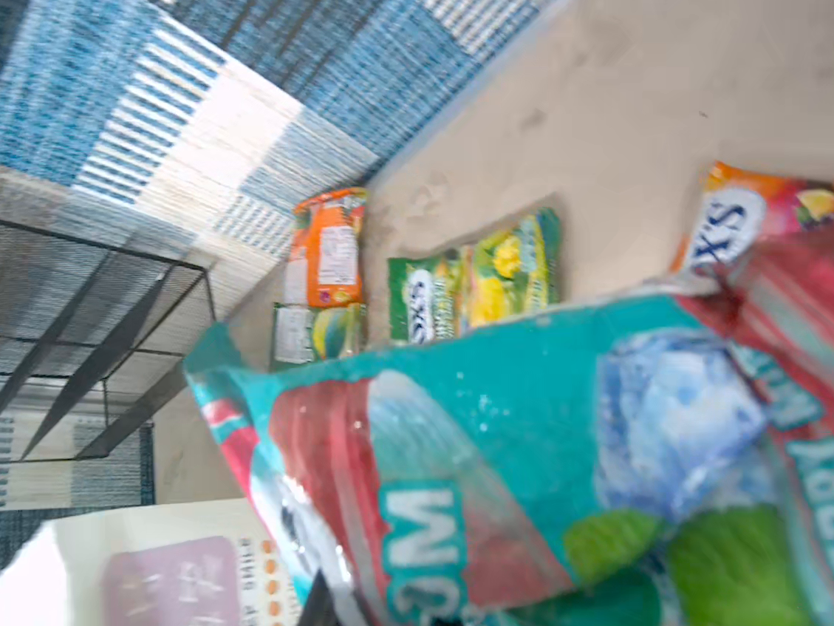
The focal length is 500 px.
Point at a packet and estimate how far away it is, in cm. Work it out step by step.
Position in the image: (320, 273)
Endpoints: (322, 307), (327, 192)
Size in the image = √((327 - 322)² + (307 - 192)²) = 115 px
Physical size ≈ 12.4 cm
Distance from the camera = focal length × physical size / size in the image = 500 × 12.4 / 115 = 53.9 cm
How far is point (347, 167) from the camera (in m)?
0.588
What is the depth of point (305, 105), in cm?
51.0
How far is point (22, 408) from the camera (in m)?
0.797
